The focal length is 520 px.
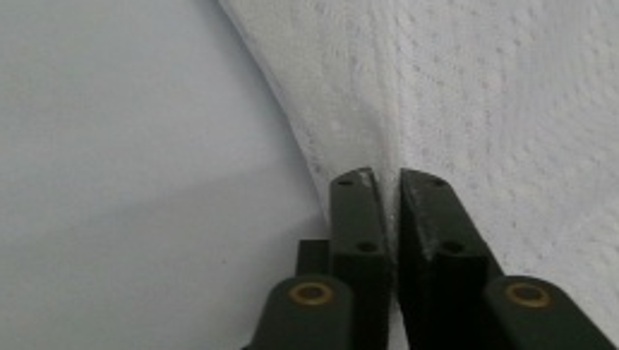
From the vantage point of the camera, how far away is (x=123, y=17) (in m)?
0.12

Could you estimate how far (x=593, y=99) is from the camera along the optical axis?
0.18 meters

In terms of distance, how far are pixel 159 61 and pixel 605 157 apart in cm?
14.0

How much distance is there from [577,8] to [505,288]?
0.15 meters

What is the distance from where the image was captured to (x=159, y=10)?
0.416 feet

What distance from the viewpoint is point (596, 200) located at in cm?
16.0

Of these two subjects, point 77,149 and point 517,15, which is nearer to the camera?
point 77,149

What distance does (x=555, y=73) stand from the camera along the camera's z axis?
172 mm

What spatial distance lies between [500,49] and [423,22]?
0.03m

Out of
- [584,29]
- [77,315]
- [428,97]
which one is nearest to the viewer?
[77,315]

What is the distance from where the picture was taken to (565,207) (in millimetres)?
153

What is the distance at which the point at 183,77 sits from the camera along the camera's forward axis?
0.12 meters

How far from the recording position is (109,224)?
107mm

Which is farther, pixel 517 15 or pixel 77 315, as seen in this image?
pixel 517 15

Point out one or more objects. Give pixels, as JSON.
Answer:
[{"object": "mesh", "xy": [572, 99]}]

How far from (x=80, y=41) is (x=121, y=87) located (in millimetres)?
13

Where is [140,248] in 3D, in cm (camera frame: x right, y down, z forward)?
(-3.4, 1.5, 10.7)

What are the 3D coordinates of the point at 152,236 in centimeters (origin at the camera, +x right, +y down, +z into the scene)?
(-3.2, 1.3, 10.8)
